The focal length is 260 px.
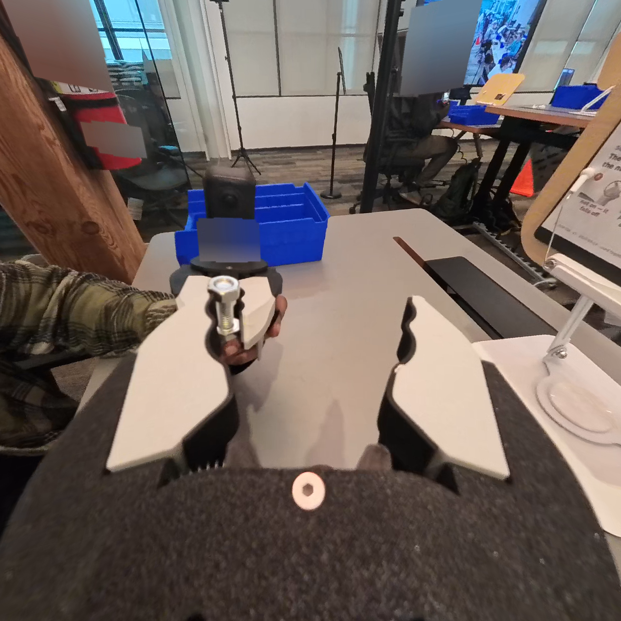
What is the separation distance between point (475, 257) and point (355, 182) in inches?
126.06

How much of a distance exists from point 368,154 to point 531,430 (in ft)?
4.509

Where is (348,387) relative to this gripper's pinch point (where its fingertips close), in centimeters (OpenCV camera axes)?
(5.0, 11.1, 19.9)

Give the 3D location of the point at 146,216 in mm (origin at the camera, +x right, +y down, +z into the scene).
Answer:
(-1486, -853, 2359)

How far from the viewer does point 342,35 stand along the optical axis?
3877mm

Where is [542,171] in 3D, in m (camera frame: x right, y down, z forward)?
(1.879, -1.123, 2.107)

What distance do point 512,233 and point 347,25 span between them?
4016 mm

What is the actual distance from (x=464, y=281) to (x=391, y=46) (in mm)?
1012

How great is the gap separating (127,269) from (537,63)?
7091mm

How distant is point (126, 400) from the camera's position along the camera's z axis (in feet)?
0.228

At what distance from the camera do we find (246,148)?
443.8cm

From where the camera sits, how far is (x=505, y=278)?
0.524m

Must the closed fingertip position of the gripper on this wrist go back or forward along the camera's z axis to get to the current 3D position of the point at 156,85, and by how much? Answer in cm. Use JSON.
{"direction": "forward", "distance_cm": 277.6}

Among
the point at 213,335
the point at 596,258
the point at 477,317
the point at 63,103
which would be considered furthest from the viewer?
the point at 63,103

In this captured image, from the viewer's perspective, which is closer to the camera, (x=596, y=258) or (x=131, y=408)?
(x=131, y=408)

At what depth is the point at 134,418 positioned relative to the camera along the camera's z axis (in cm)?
6.5

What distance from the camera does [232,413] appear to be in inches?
2.89

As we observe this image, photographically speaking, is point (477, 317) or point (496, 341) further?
point (477, 317)

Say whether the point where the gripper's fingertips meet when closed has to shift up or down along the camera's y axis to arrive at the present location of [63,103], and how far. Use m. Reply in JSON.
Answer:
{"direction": "up", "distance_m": 0.398}

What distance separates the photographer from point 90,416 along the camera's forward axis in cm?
6.6

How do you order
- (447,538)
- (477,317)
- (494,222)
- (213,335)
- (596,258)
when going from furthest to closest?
(494,222)
(477,317)
(596,258)
(213,335)
(447,538)

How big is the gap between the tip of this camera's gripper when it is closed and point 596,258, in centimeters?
30.0

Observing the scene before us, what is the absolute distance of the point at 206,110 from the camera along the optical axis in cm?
381.1

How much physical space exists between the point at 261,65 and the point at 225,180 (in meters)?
5.100

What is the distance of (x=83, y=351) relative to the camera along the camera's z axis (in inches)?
16.39

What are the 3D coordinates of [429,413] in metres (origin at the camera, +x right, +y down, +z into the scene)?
(0.031, 0.027, 0.068)

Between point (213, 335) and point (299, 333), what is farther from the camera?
point (299, 333)
